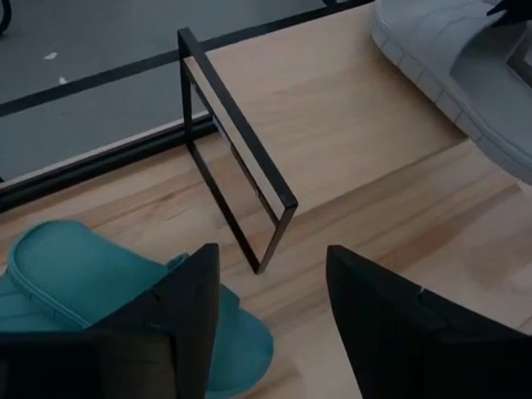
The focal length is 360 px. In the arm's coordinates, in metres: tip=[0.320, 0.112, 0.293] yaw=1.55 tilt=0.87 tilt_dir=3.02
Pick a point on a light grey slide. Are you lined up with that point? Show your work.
Light grey slide: at (502, 75)
Spot straight below the gripper: (215, 364)
Gap right in the image ≈ 0.257 m
Gap up in the image ≈ 0.239 m
Image right, in the arm's axes = (cos(yaw), sin(yaw)) = (cos(1.55), sin(1.55)) = (0.021, 1.000)
Image up, in the arm's axes = (-sin(yaw), cos(yaw)) = (-1.000, 0.021)
Move = gap right * image right + gap up * image up = 0.257 * (0.021, 1.000) + 0.239 * (-1.000, 0.021) = (-0.234, 0.262) m
Goal = tip + move = (0.320, 0.112) + (-0.234, 0.262) = (0.086, 0.374) m
Distance to move = sqrt((-0.234)^2 + 0.262^2) = 0.351 m
Lined up (within 0.02 m)? 0.351 >= 0.02, so no
